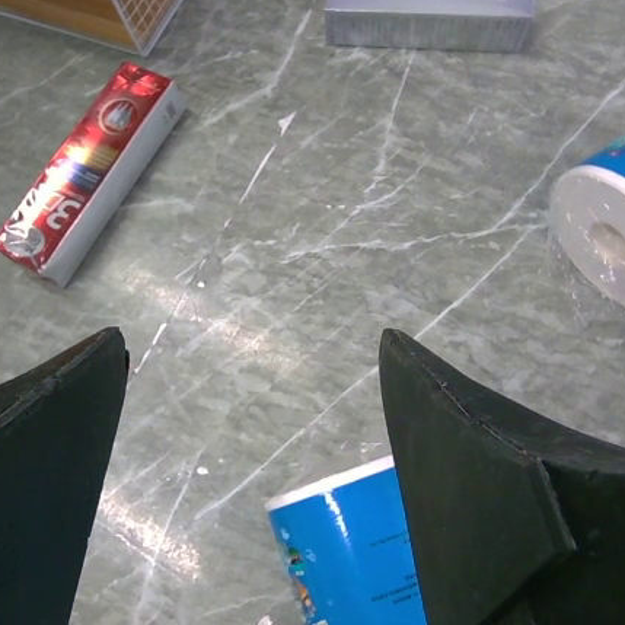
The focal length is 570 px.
Does the end effector need a leftward or rightward shift to align with the grey bar at (370, 12)?

Right.

How far apart are the jaw tips and the blue-and-white paper towel roll at (341, 529)? Round it.

~19 centimeters.

Along the tool's pointing axis, how far past the tip is the grey bar at (370, 12)? Round it.

~39 centimeters.

